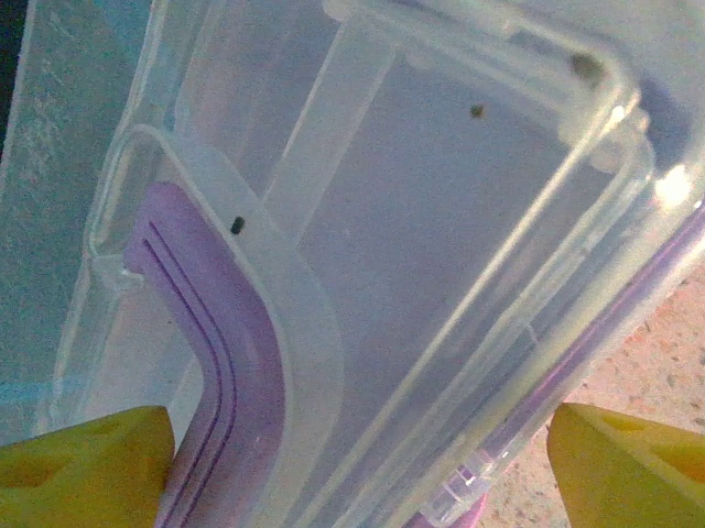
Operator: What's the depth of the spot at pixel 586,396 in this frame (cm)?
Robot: around 15.5cm
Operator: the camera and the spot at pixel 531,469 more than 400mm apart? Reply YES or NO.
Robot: NO
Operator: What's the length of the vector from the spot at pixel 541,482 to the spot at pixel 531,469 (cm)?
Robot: around 0.6cm
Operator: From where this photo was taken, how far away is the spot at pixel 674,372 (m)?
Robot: around 0.140m
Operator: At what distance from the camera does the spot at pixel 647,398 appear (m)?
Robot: around 0.145m
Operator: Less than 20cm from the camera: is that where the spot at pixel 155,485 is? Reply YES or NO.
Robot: YES
